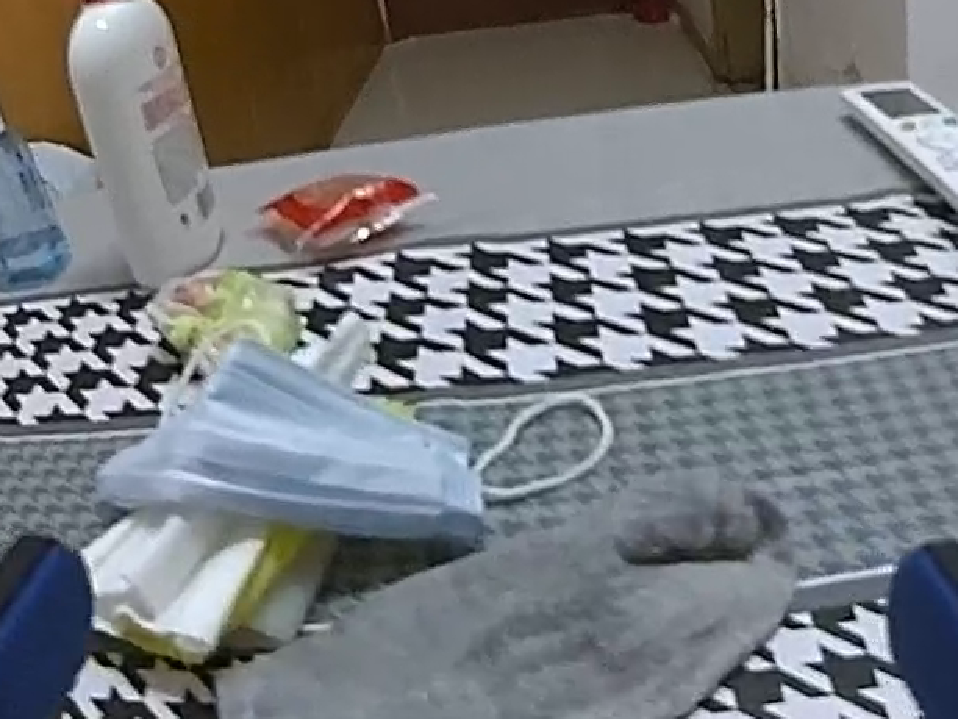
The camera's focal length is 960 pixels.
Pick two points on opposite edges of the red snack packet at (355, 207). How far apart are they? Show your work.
True size ≈ 8.6 cm
Endpoints: (267, 230), (422, 191)
Size in the image = √((422 - 267)² + (230 - 191)²) = 160 px
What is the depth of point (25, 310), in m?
0.48
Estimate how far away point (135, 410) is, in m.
0.38
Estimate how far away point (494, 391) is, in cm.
35.3
